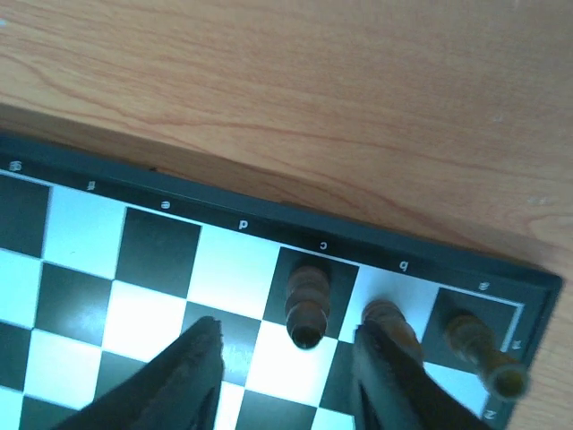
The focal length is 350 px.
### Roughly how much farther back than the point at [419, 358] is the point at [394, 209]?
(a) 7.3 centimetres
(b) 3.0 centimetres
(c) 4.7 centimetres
(c) 4.7 centimetres

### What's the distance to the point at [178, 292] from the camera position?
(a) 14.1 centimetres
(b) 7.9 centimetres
(a) 14.1 centimetres

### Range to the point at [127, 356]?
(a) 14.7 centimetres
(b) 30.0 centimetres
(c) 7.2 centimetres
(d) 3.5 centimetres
(a) 14.7 centimetres

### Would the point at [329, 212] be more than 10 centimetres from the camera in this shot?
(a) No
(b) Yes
(b) Yes

